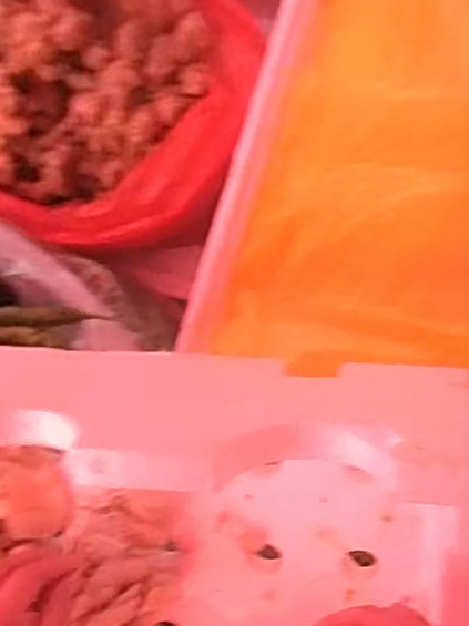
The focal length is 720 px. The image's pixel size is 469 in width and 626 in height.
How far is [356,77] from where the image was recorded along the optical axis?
712 mm

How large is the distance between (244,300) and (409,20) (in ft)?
0.998

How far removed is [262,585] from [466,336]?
1.031 feet

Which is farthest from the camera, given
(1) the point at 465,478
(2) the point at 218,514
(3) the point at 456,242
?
(3) the point at 456,242

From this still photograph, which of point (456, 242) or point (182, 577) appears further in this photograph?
point (456, 242)

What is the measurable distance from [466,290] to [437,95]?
0.188 m

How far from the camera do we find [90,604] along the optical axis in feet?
1.761

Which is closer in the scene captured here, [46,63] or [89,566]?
[89,566]

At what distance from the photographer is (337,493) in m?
0.543

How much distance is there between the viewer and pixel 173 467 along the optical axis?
0.406 meters

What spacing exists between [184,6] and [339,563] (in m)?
0.555

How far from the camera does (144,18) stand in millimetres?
762

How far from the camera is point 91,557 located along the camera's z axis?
579mm

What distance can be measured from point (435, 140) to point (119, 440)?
461 mm

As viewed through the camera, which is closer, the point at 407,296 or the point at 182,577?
the point at 182,577

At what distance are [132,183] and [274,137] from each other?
0.529ft

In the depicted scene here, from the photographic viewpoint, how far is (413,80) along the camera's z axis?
0.705 meters

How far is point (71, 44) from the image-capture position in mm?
766

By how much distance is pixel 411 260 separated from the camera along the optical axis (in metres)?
0.720

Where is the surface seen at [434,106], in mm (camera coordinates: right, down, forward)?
(194, -198, 706)

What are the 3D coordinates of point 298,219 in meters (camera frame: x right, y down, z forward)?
(0.065, -0.090, 0.724)

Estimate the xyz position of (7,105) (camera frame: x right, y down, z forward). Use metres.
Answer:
(-0.223, -0.203, 0.784)

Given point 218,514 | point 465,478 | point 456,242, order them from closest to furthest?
point 465,478, point 218,514, point 456,242
